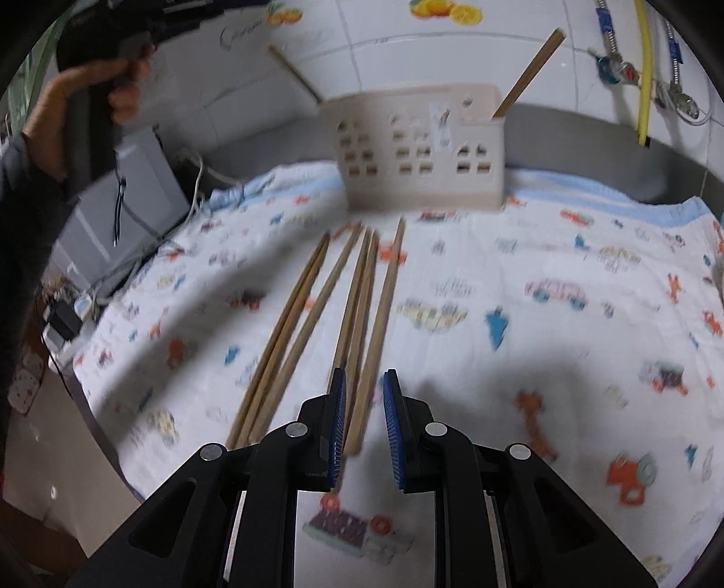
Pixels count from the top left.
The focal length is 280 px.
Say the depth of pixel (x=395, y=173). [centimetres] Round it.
27 centimetres
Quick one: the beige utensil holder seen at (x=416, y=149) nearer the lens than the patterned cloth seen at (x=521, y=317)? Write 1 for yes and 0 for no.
0
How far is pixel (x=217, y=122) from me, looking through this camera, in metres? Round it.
0.42 metres
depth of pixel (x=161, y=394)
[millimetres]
196 millimetres
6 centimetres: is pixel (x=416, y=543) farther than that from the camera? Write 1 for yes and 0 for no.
1
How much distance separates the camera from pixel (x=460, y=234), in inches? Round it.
10 inches
